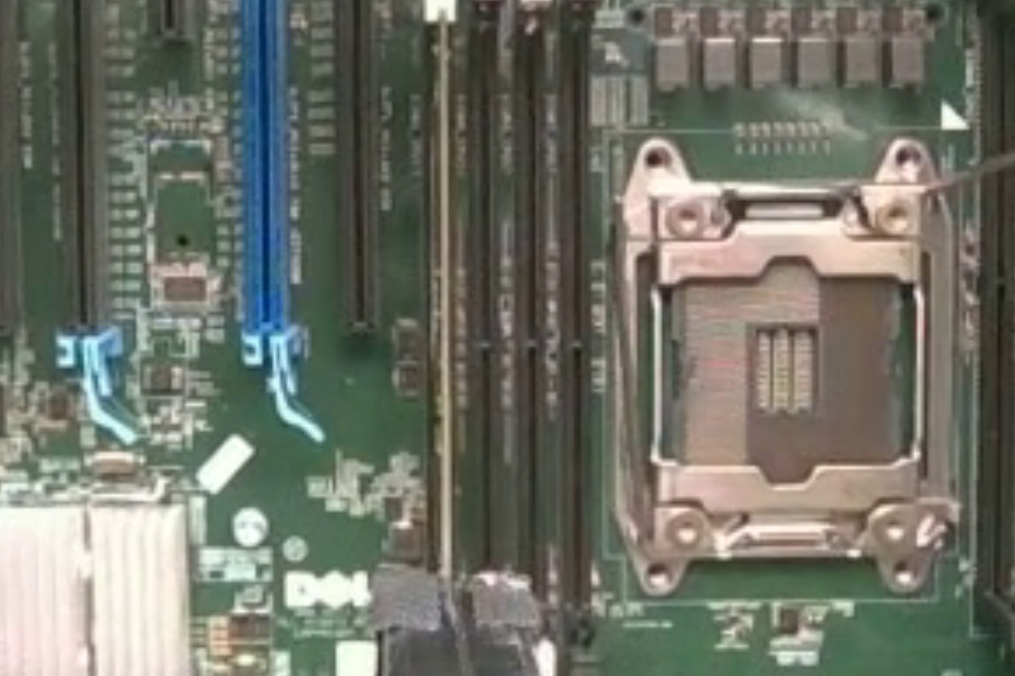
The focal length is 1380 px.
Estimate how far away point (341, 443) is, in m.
0.32
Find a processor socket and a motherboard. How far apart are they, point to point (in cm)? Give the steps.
Processor socket: at (782, 309), depth ≈ 31.3 cm
Motherboard: at (463, 127), depth ≈ 31.4 cm
Offset in the image plane ≈ 8.3 cm
Depth offset = 31.4 − 31.3 = 0.1 cm
Distance = √(offset in the image plane² + depth offset²) = √(8.3² + 0.1²) = 8.3 cm
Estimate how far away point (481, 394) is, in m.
0.32
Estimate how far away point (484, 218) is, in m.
0.31
